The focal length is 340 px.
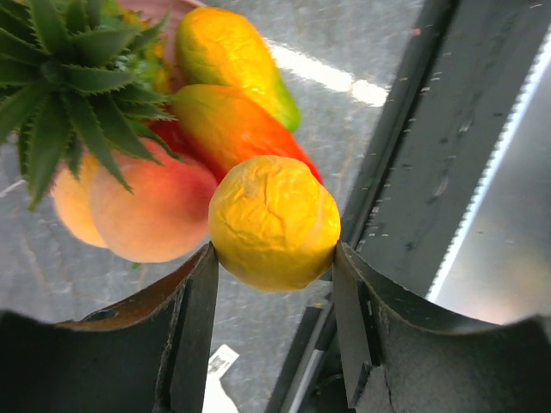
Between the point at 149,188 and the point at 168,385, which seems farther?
the point at 149,188

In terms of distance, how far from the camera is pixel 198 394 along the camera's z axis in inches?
3.78

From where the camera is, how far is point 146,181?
171mm

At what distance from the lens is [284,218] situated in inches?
4.96

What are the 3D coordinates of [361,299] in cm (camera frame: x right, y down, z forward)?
(2.1, 2.4, 8.7)

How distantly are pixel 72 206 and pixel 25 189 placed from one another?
3.88 inches

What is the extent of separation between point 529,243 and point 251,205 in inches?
17.83

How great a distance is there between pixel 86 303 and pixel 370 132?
0.33 meters

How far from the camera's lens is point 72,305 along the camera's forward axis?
1.063ft

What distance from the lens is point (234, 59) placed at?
0.733 ft

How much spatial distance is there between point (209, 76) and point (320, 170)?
0.515 feet

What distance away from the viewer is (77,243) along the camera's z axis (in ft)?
1.01

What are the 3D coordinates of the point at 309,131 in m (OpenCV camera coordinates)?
(0.028, -0.075, 0.329)

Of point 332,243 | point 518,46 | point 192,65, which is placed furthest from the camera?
point 518,46

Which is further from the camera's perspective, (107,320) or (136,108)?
(136,108)

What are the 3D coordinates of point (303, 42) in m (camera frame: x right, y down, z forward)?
(0.021, -0.150, 0.305)

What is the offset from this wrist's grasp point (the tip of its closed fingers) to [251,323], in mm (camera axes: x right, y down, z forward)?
(-30, 111, 226)

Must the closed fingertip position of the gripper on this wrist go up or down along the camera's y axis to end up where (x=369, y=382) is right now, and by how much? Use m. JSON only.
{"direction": "down", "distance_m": 0.023}

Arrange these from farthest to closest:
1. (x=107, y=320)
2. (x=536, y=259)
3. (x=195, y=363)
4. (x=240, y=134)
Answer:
(x=536, y=259)
(x=240, y=134)
(x=195, y=363)
(x=107, y=320)

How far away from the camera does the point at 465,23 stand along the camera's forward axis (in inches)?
13.12

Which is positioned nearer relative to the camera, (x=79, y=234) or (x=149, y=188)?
(x=149, y=188)

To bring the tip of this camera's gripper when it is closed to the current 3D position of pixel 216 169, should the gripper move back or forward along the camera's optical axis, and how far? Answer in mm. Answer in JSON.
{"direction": "forward", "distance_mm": 52}

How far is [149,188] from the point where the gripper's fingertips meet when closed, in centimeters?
7.5

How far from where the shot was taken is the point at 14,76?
0.431ft

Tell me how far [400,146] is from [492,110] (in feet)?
0.36

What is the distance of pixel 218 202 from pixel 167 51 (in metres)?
0.15

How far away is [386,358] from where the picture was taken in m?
0.07
